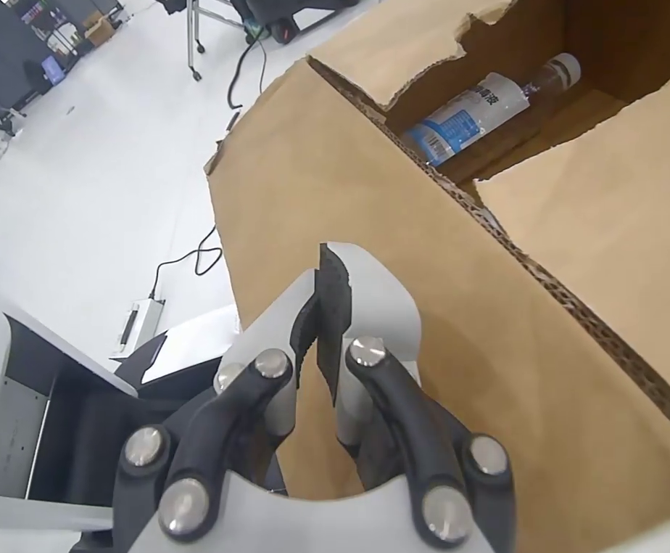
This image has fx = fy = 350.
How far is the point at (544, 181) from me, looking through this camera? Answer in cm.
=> 13.5 cm
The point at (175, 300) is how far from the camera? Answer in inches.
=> 53.3 in
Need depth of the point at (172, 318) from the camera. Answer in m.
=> 1.314 m
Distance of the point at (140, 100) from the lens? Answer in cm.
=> 250.1 cm
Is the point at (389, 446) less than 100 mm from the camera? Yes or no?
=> yes
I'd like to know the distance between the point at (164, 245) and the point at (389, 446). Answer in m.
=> 1.702 m
